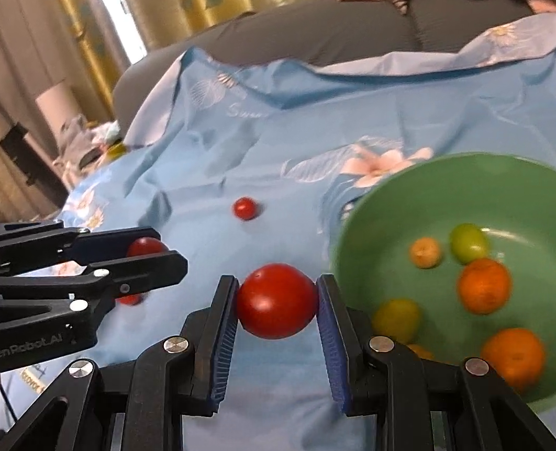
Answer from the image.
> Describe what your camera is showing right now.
A black gripper is holding a round red object like a tomato over a light blue floral cloth, next to a green bowl with more round items in it.
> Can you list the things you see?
I see black gripper parts, several red tomato-like objects, a green bowl holding orange and greenish round items, a floral cloth and a dark cushioned surface behind it.
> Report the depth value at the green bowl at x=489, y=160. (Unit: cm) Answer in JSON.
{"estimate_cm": 21.7}
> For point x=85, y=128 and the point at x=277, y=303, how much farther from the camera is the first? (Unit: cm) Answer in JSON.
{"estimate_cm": 68.7}
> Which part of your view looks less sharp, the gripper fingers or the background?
The background
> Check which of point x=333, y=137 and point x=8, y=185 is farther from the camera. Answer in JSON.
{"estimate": "point x=8, y=185"}
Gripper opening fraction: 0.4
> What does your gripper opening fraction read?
My gripper opening fraction reads 0.4.
